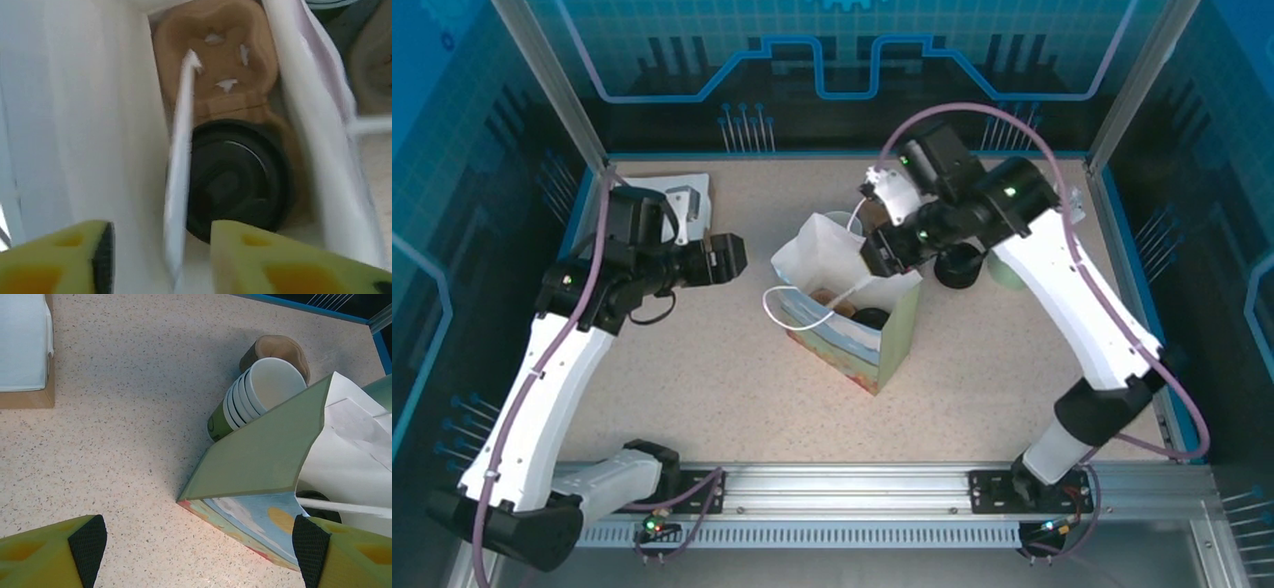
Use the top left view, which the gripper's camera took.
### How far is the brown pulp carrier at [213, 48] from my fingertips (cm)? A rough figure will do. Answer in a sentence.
Right now, the brown pulp carrier at [213, 48] is 33 centimetres from the gripper tips.

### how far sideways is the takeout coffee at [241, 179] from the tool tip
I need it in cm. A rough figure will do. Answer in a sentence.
Lining my fingers up with the takeout coffee at [241, 179] takes a sideways move of 6 centimetres right.

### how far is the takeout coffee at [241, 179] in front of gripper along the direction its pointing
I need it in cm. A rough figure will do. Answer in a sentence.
To be level with the takeout coffee at [241, 179], the gripper must still advance 15 centimetres.

